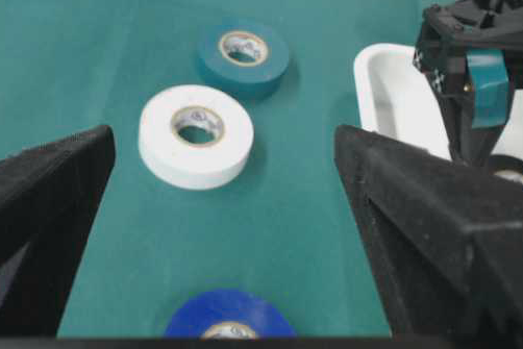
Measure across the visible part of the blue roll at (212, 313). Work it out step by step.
Real span ≈ 5.8 cm
Opposite edges: (174, 313), (280, 313)
Span in the image = 280 − 174 = 106 px
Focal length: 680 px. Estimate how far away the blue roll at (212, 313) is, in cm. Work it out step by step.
Depth = focal length × real span / span in the image = 680 × 5.8 / 106 = 37.2 cm
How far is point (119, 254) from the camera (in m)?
0.392
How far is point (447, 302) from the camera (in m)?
0.114
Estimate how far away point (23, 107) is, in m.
0.449
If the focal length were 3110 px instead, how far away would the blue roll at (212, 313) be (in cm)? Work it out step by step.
Depth = focal length × real span / span in the image = 3110 × 5.8 / 106 = 170.2 cm
